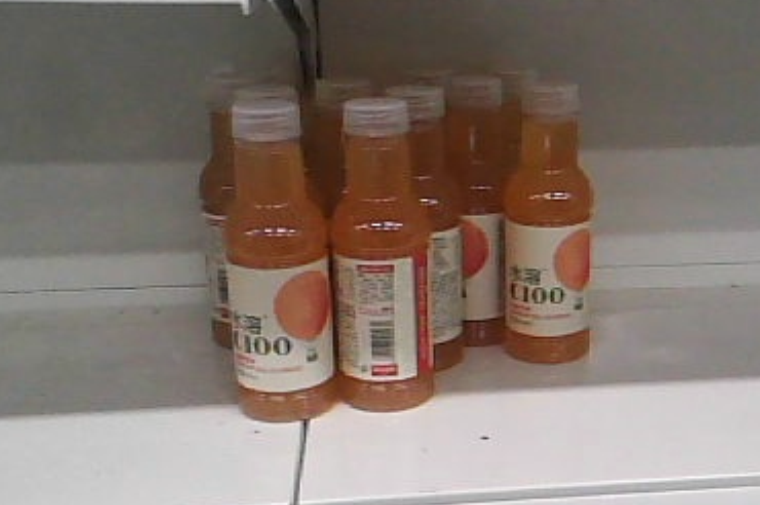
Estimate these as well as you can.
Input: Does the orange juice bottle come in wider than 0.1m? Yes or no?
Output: no
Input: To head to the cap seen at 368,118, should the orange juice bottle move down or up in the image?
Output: up
